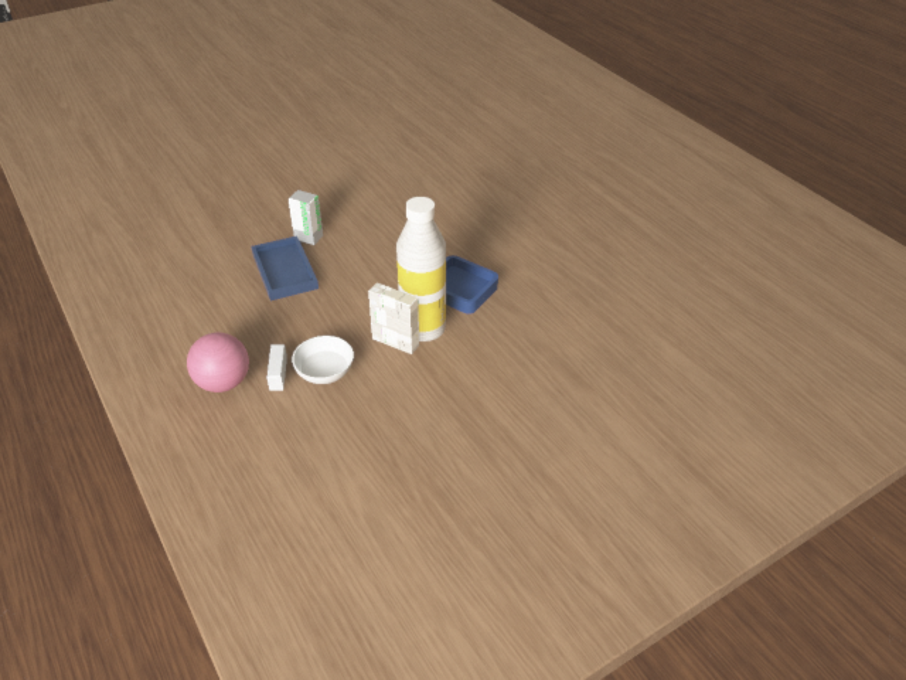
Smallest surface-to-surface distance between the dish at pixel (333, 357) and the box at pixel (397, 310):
3.8 centimeters
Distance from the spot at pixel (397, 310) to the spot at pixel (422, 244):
8.4 centimeters
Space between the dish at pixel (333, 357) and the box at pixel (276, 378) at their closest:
1.0 centimeters
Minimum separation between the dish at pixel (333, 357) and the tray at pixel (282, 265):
10.7 centimeters
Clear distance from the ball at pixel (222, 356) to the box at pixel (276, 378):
2.1 centimeters
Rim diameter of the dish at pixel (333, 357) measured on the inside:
6.5 centimeters
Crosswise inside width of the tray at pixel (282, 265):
5.2 centimeters
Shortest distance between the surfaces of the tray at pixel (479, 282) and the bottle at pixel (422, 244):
2.0 centimeters
